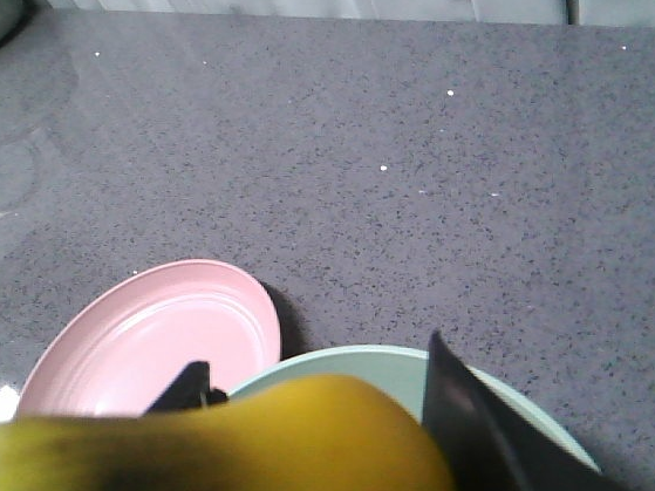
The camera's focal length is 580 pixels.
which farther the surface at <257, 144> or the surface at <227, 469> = the surface at <257, 144>
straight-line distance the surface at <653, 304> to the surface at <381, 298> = 153 mm
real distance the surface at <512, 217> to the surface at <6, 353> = 414 mm
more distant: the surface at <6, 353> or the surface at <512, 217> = the surface at <6, 353>
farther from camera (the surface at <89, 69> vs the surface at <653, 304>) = the surface at <89, 69>
